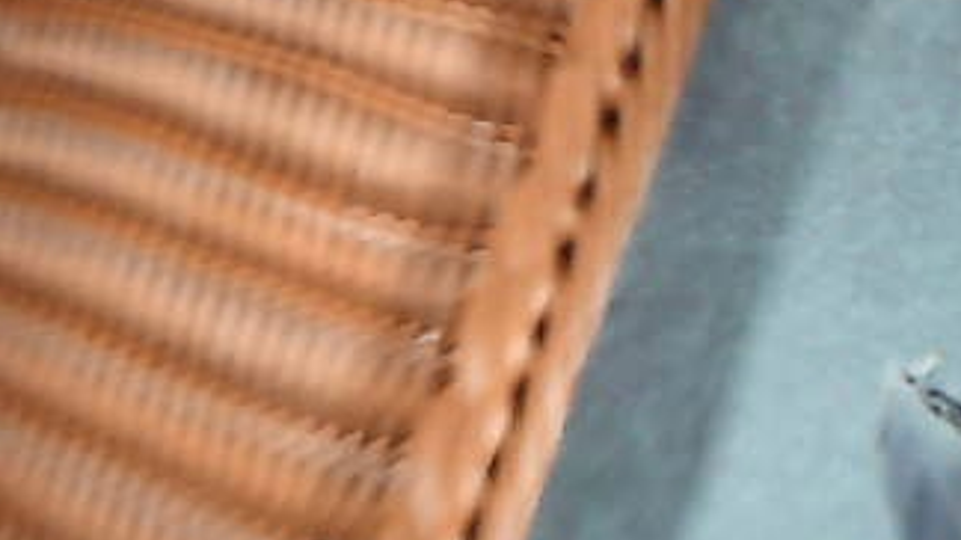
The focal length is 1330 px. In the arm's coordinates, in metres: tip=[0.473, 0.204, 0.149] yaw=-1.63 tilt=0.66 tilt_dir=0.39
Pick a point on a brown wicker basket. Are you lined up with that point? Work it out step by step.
Brown wicker basket: at (176, 28)
Spot straight below the gripper: (655, 414)
Error right in the image ~ -0.099 m
Error up in the image ~ 0.080 m
Image right, in the arm's axes = (cos(yaw), sin(yaw)) = (cos(-1.63), sin(-1.63)) = (-0.059, -0.998)
Image up, in the arm's axes = (-sin(yaw), cos(yaw)) = (0.998, -0.059)
Move = error right * image right + error up * image up = -0.099 * (-0.059, -0.998) + 0.080 * (0.998, -0.059) = (0.086, 0.094) m
Target = tip + move = (0.473, 0.204) + (0.086, 0.094) = (0.559, 0.298) m
Length of the move = sqrt(0.086**2 + 0.094**2) = 0.127 m
Lined up (within 0.02 m)? 0.127 >= 0.02, so no
